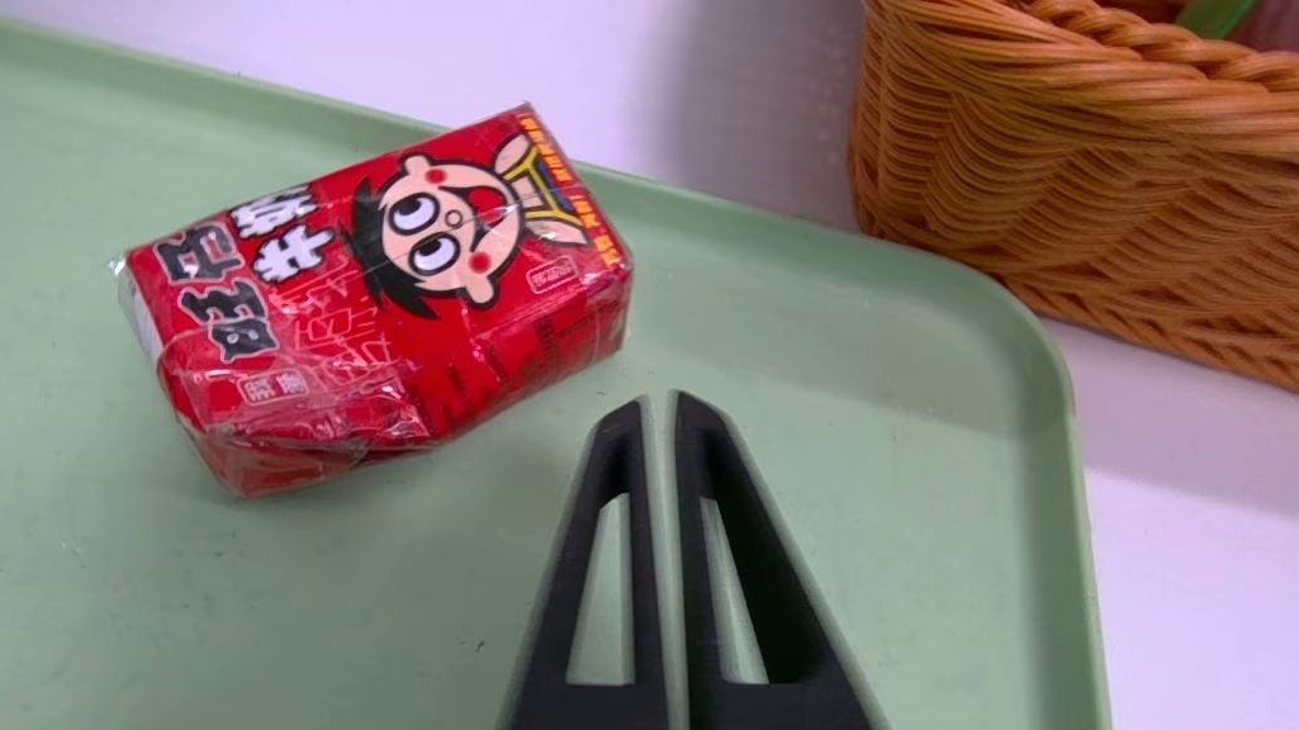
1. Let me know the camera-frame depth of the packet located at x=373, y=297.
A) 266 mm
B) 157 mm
B)
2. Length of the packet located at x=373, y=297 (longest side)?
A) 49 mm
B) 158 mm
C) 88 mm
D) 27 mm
C)
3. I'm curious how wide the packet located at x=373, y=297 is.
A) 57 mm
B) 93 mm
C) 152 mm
A)
